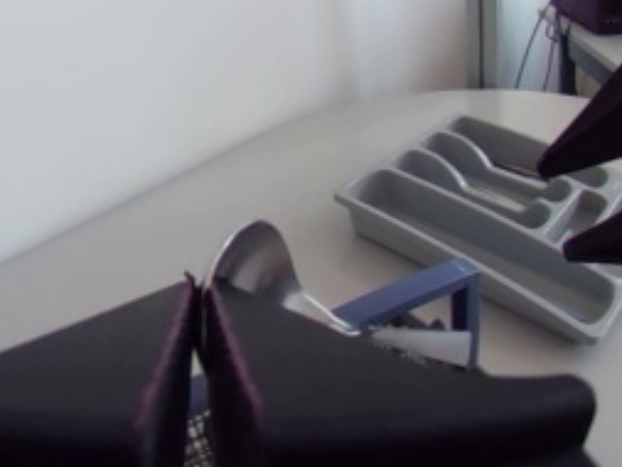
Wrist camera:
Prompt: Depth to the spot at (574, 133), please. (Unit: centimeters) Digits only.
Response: 22.7

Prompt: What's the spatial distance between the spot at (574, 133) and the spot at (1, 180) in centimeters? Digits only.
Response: 69.8

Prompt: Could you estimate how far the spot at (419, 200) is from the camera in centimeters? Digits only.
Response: 68.6

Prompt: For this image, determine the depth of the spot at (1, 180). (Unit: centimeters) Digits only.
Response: 67.3

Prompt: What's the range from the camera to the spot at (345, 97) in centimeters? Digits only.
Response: 111.3

